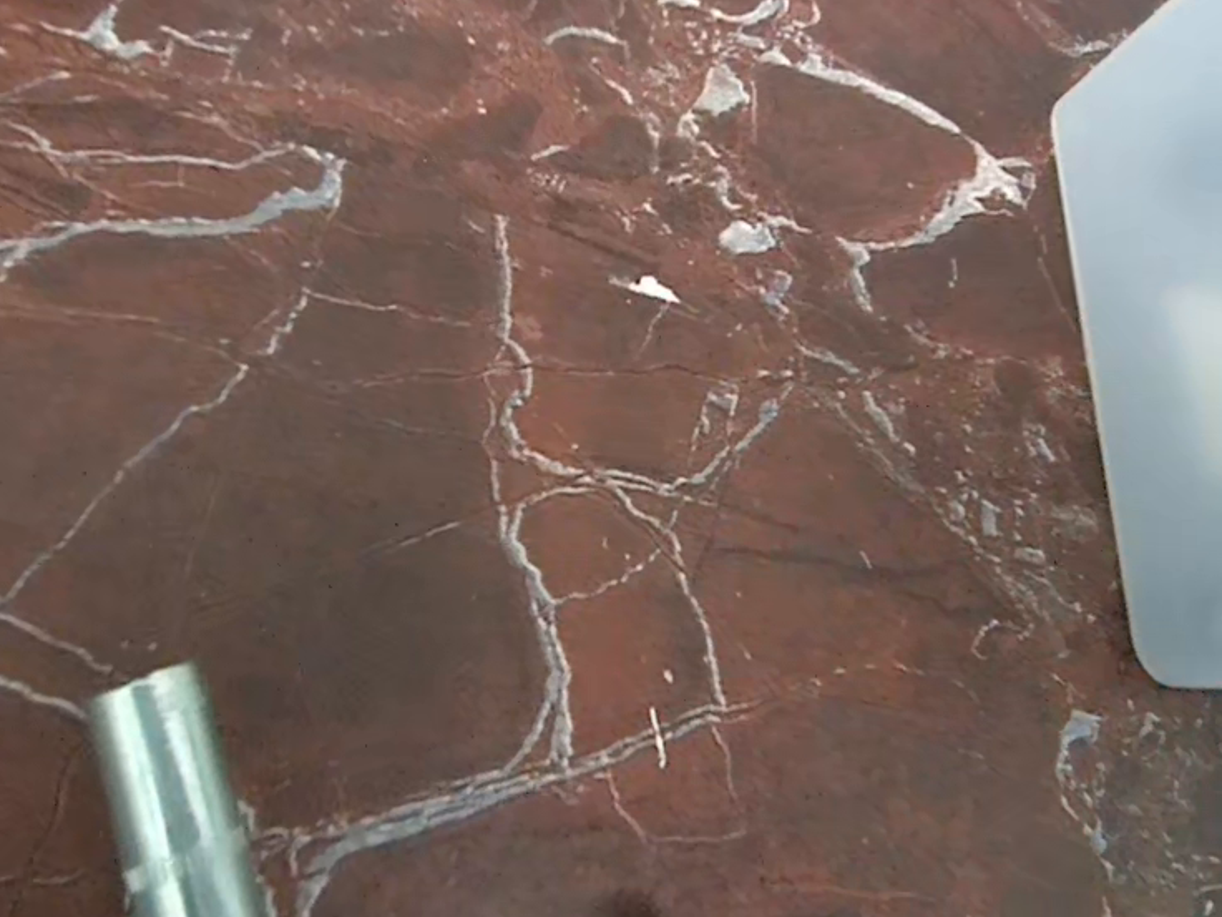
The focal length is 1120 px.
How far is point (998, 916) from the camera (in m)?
0.210
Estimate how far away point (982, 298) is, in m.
0.251
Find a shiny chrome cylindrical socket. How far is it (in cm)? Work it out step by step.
Location: (200, 907)
Edges: (126, 882), (247, 852)
Size in pixels = sqrt((247 - 126)^2 + (882 - 852)^2) = 125 px
True size ≈ 1.6 cm
Distance = focal length * true size / size in pixels = 1120 * 1.6 / 125 = 14.3 cm
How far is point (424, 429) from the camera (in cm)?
19.6
